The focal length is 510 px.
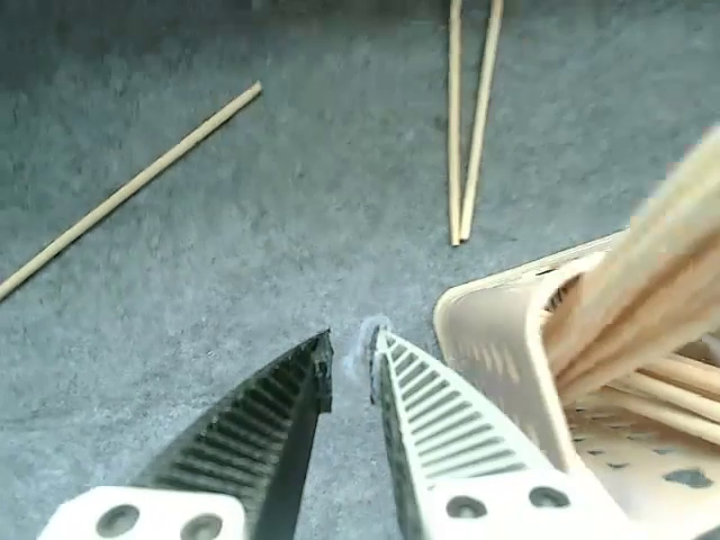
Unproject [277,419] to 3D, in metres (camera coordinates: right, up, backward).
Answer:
(-0.017, -0.030, -0.103)

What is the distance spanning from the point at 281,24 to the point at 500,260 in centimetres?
18.1

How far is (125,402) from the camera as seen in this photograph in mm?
277

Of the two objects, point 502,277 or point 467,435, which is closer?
point 467,435

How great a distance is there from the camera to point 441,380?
0.375 ft

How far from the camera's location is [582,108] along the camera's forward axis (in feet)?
0.946

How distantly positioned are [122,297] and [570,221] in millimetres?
252

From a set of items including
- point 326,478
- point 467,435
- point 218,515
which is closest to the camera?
point 218,515

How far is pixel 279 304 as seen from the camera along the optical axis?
0.919 ft

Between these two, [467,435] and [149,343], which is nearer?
[467,435]

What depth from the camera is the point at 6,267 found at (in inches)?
11.06

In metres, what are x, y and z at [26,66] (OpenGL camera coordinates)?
(-0.188, 0.115, -0.286)

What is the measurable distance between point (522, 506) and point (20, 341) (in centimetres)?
29.3

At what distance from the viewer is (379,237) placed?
283 millimetres

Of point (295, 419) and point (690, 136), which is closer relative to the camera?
point (295, 419)

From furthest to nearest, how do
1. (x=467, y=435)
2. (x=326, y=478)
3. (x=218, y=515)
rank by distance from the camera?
(x=326, y=478)
(x=467, y=435)
(x=218, y=515)

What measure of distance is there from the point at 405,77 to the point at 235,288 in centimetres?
15.2

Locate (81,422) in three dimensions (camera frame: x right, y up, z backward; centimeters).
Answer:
(-15.1, -8.2, -27.6)

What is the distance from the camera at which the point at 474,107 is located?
0.287 meters

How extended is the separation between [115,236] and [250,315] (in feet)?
0.285

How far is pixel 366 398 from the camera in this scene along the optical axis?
27.8 cm

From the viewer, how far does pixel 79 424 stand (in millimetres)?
276

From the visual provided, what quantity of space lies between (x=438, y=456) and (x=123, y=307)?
9.37 inches
